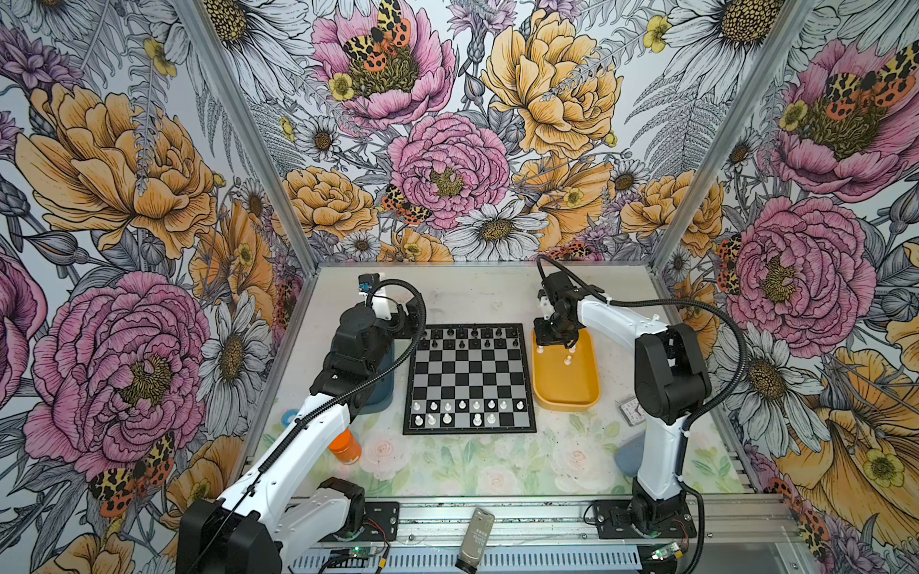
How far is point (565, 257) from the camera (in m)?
1.26
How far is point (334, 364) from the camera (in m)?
0.61
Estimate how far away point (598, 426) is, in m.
0.89
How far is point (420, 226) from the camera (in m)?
1.16
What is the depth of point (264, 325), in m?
1.01
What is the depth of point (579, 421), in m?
0.89
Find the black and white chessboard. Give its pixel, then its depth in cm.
(478, 381), 93.9 cm
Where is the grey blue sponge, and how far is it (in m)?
(629, 456), 0.834 m
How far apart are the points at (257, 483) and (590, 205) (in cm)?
103.7
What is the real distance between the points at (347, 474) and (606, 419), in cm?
62.3
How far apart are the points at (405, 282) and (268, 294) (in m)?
0.62
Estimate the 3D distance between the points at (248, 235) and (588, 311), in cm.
84.8
